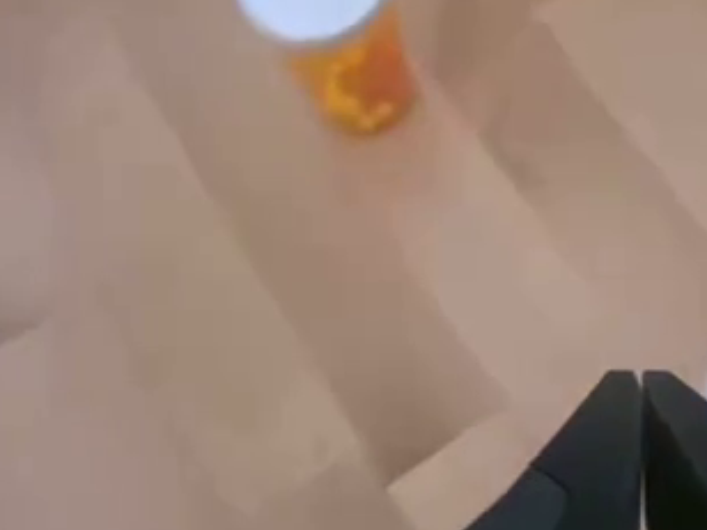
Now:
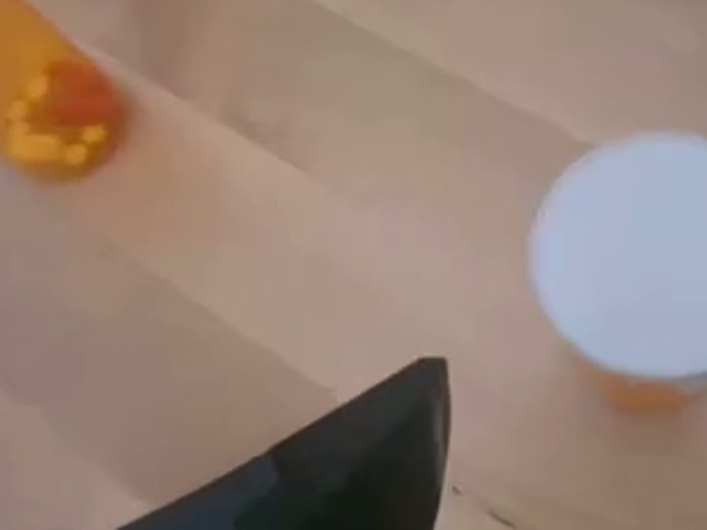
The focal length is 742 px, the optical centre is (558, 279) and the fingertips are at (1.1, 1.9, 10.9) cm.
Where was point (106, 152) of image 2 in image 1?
[387, 126]
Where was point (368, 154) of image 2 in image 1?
[581, 217]
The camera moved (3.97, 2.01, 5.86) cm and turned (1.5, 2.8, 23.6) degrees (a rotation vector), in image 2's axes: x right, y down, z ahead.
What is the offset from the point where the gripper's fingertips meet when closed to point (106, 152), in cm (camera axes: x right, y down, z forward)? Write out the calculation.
Match in image 1: (387, 126)
Lens distortion: small
With the camera's turn undone = (387, 126) rotated by (-1.5, -2.8, -23.6) degrees = (306, 233)
Parallax in x = 306 - 106 = 200 px
Pixels from centre = 306 - 558 = -252 px
Depth = (focal length · move right - pixels from centre · move ahead) / parallax = (742 · 3.97 - (-252) · 5.86) / 200 = (2945.74 - (-1476.72)) / 200 = 4422.46 / 200 = 22.1 cm
Right of the camera = (x - centre x) · depth / focal length = (106 - 558) · 22.1 / 742 = -13.5 cm
Down from the camera = (y - centre y) · depth / focal length = (152 - 279) · 22.1 / 742 = -3.8 cm
Offset = (right, down, depth) - fingertips = (-13.5, -3.8, 22.1) - (1.1, 1.9, 10.9) = (-14.6, -5.7, 11.2) cm
Would closing now pinch that exact spot? no
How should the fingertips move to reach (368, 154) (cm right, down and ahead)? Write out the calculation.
Match in image 1: (581, 217)
Lens distortion: small
With the camera's turn undone = (581, 217) rotated by (-1.5, -2.8, -23.6) degrees = (523, 239)
Parallax in x = 523 - 368 = 155 px
Pixels from centre = 523 - 558 = -35 px
Depth = (focal length · move right - pixels from centre · move ahead) / parallax = (742 · 3.97 - (-35) · 5.86) / 155 = (2945.74 - (-205.1)) / 155 = 3150.84 / 155 = 20.3 cm
Right of the camera = (x - centre x) · depth / focal length = (368 - 558) · 20.3 / 742 = -5.2 cm
Down from the camera = (y - centre y) · depth / focal length = (154 - 279) · 20.3 / 742 = -3.4 cm
Offset = (right, down, depth) - fingertips = (-5.2, -3.4, 20.3) - (1.1, 1.9, 10.9) = (-6.3, -5.3, 9.4) cm
Would closing now pinch that exact spot? no
